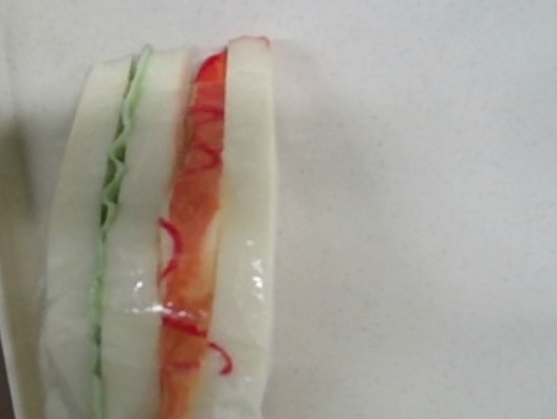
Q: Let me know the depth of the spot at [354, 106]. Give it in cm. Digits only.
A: 19.0
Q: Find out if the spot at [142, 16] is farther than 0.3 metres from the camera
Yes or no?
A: no
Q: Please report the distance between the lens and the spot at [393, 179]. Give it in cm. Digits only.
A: 19.5
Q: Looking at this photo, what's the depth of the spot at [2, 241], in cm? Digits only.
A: 19.3
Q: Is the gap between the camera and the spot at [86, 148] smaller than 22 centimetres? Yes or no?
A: yes
